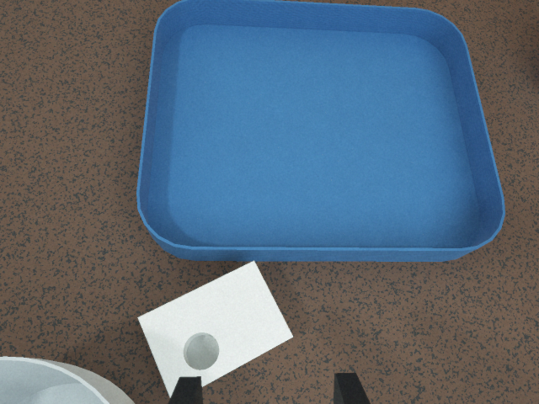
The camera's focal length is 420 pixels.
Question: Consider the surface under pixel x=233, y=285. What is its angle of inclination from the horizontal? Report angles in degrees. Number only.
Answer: 0

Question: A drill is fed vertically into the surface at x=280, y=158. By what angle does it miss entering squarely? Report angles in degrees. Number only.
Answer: 0

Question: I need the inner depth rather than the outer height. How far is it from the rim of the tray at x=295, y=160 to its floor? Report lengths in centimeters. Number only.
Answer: 2.6

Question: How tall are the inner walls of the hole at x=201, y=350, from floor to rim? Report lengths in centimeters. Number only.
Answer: 1.7

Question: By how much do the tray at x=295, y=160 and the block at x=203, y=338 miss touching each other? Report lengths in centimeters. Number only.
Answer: 0.7

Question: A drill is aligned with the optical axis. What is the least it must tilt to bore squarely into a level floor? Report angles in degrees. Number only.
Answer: 22

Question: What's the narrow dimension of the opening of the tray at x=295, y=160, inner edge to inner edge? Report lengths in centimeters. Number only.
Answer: 19.5

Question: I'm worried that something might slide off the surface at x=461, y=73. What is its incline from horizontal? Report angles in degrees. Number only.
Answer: 90

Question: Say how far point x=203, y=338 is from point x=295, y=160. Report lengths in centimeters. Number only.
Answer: 13.7

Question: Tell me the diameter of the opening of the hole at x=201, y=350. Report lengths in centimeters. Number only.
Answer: 1.9

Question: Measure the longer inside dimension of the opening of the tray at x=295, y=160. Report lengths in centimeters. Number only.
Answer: 23.2

